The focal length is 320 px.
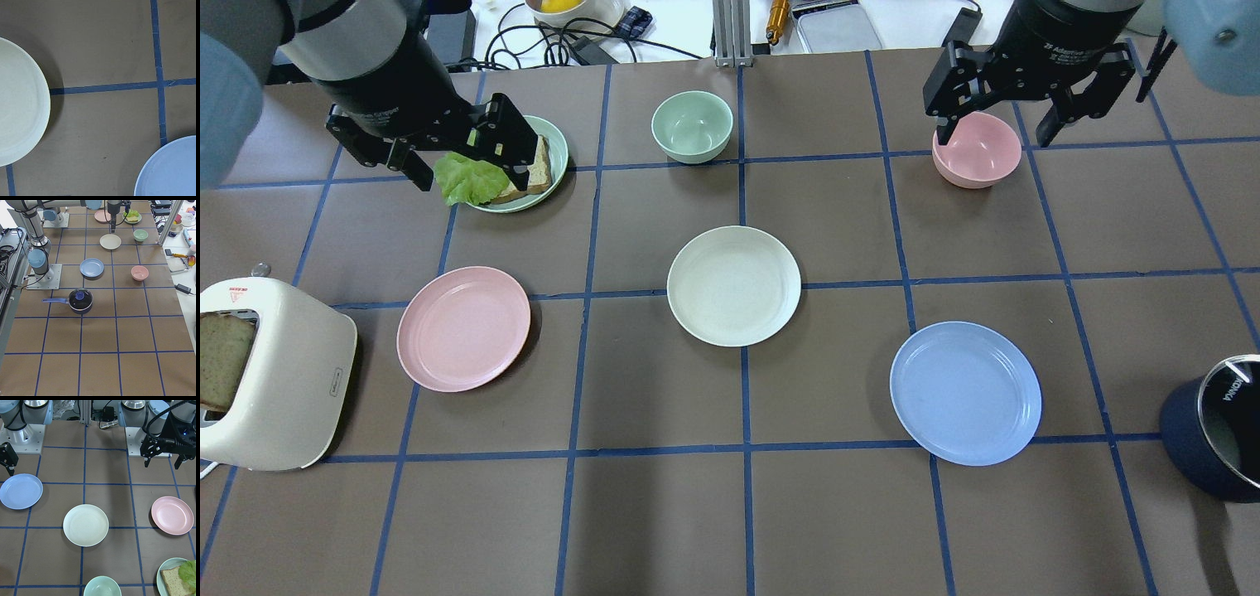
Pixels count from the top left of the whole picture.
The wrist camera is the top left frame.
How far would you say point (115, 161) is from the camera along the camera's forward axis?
517mm

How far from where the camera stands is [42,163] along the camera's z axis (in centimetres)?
53.6

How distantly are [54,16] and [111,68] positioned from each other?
11.7 centimetres

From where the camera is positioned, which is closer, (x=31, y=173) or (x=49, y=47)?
(x=49, y=47)

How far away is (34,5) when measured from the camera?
1.650 ft

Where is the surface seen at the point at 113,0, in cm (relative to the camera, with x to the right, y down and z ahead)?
(2.2, -14.7, 48.1)

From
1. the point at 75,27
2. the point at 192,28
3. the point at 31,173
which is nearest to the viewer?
the point at 192,28

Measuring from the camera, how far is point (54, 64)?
0.510 metres

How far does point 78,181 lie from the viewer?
531mm

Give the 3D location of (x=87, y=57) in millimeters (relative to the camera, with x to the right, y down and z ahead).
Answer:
(-15, -61, 499)

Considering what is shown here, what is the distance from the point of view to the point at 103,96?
0.504m

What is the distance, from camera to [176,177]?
500 millimetres

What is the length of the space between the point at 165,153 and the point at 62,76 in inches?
7.81

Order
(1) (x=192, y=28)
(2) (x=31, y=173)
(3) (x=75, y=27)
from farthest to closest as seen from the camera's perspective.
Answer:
(2) (x=31, y=173) → (3) (x=75, y=27) → (1) (x=192, y=28)

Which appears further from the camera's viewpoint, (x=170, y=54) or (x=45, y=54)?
(x=45, y=54)

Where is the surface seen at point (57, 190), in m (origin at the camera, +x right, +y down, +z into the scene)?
(-0.063, 0.148, 0.539)

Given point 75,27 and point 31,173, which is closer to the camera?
point 75,27

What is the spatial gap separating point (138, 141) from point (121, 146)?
0.028m

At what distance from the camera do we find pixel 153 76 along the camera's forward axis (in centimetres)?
48.7

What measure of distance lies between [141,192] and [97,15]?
28.3 cm

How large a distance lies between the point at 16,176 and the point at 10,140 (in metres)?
0.062

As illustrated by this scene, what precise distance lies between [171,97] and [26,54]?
8.87 inches

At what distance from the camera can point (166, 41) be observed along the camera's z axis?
476mm
